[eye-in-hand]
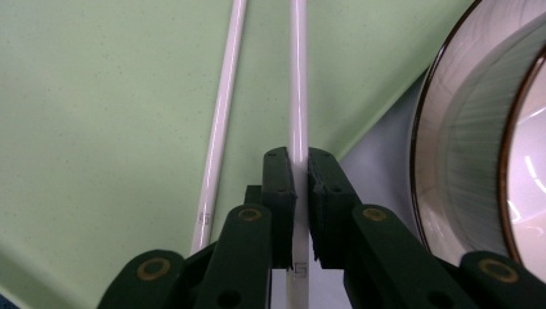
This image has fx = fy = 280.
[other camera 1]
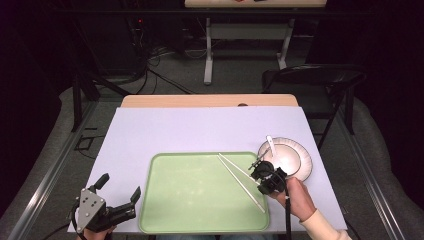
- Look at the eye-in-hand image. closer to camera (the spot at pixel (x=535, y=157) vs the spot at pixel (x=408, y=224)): the spot at pixel (x=535, y=157)
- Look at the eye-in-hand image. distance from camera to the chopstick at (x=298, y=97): 93 mm
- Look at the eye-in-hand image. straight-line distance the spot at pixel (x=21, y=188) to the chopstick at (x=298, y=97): 131 mm
